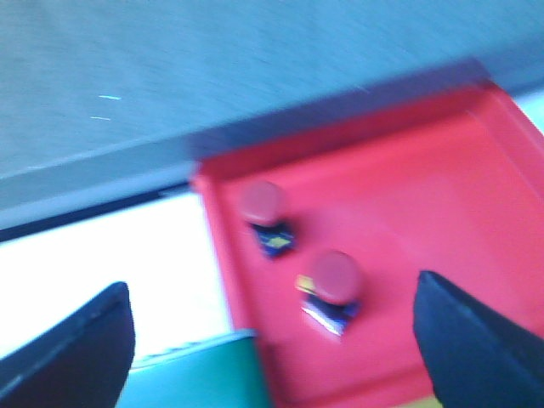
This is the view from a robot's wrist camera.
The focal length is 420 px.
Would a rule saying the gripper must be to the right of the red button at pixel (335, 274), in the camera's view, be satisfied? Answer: No.
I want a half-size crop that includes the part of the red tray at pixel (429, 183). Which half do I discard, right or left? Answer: Left.
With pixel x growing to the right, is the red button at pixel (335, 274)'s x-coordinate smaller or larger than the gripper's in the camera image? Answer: Larger.
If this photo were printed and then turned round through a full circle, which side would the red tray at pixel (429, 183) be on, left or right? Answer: Right.
